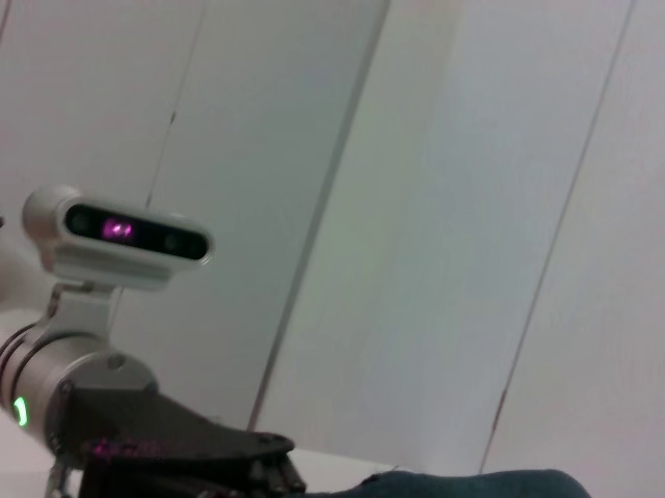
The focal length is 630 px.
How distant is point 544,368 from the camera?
2.008 ft

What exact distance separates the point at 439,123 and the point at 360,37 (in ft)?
1.390

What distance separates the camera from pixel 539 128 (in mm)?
704

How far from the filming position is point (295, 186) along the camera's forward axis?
1.249m

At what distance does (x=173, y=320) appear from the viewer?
48.81 inches

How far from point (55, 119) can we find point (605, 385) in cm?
102.8

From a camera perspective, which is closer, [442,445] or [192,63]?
[442,445]

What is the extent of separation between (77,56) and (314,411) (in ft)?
2.502

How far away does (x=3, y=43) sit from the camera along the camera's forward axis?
1.128 metres

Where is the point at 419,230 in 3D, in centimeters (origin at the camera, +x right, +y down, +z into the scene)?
(11.2, -2.9, 88.1)

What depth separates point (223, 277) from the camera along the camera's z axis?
1.244m

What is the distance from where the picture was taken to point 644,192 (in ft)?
1.830

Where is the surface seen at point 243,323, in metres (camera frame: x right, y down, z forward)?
(-0.192, 0.145, 1.261)

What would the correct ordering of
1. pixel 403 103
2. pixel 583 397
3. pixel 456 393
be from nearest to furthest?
pixel 583 397 < pixel 456 393 < pixel 403 103

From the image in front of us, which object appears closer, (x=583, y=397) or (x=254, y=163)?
(x=583, y=397)

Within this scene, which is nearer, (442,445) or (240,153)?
(442,445)

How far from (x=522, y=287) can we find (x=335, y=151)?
65.5cm

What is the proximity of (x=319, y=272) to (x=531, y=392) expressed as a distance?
0.598m

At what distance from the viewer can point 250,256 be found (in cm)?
124.8

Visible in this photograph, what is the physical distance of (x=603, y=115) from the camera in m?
0.624

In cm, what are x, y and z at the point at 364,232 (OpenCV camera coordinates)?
(4.1, -3.0, 103.9)

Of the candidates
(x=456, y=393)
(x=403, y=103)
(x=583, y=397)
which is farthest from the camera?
(x=403, y=103)

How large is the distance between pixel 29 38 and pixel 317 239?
2.063 ft
